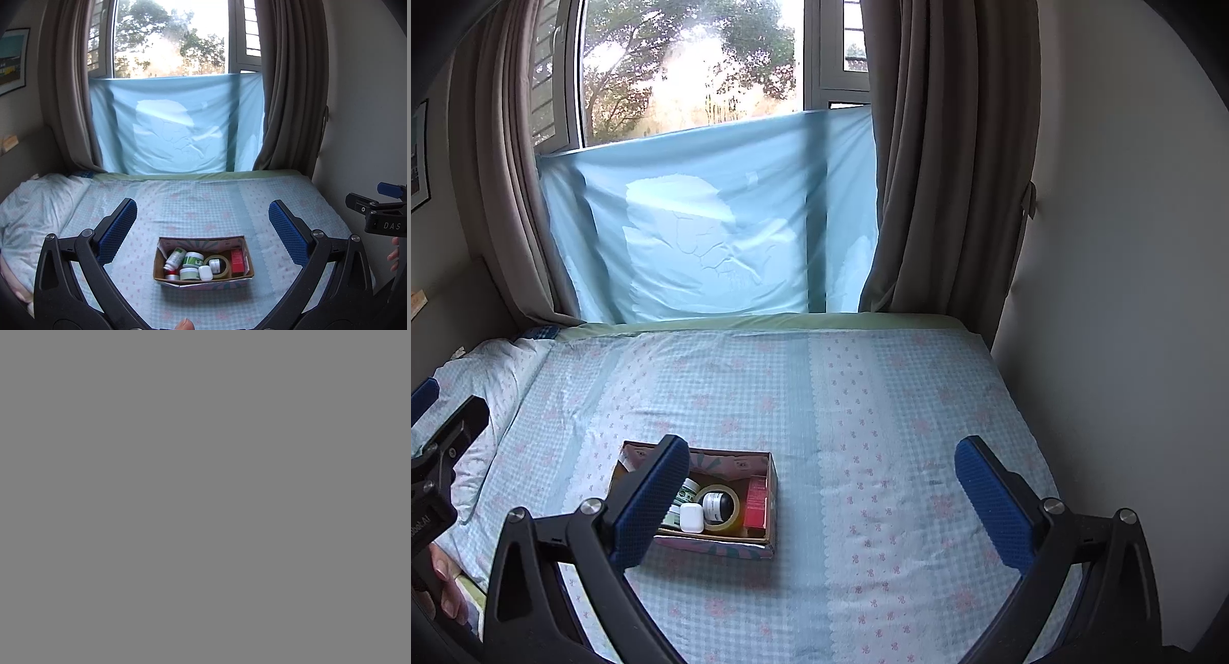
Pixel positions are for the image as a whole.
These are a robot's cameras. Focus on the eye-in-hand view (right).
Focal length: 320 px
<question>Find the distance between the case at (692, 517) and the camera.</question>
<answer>Estimated at 18.3 in.</answer>
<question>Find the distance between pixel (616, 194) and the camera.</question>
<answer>Estimated at 34.4 in.</answer>
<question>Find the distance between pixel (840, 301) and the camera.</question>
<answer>Estimated at 48.9 in.</answer>
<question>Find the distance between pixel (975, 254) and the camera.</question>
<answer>Estimated at 35.2 in.</answer>
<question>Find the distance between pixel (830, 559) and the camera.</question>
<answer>Estimated at 18.5 in.</answer>
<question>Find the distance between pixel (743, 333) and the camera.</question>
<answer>Estimated at 36.0 in.</answer>
